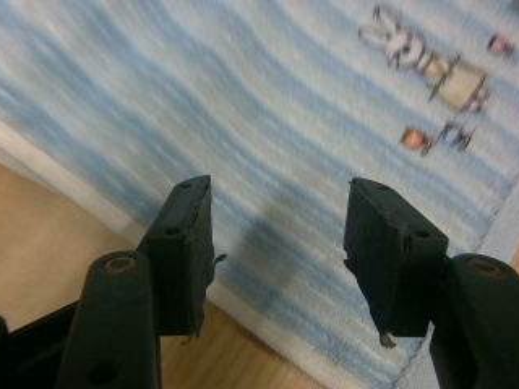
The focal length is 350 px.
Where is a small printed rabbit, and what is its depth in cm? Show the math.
Position in the image: (454, 80)
Edge pixels: (367, 26), (486, 105)
Apparent size = √((486 − 367)² + (105 − 26)²) = 143 px
True size ≈ 6.2 cm
Distance from the camera = focal length × true size ÷ apparent size = 350 × 6.2 ÷ 143 = 15.2 cm
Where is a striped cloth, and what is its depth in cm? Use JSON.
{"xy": [122, 96], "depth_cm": 14.4}
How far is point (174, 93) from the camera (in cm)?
14.5
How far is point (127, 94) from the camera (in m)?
0.144
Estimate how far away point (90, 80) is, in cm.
14.4
